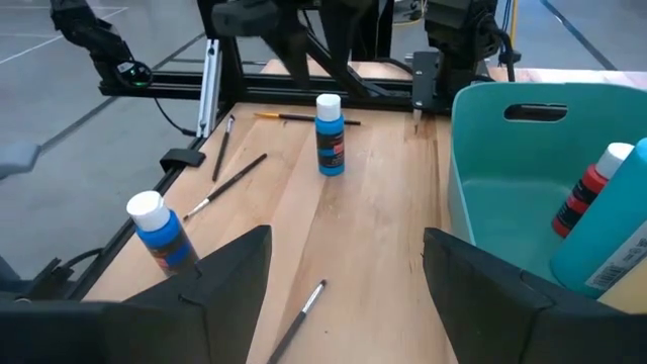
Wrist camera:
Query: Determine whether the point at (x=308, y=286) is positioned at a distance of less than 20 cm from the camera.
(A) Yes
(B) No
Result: B
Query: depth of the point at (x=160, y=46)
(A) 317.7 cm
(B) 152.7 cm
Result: A
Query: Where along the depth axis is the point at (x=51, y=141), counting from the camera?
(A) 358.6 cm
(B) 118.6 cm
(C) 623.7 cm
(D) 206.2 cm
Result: D
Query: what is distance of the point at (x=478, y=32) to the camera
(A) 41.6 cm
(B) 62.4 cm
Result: A
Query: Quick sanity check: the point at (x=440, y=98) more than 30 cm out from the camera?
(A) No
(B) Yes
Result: B
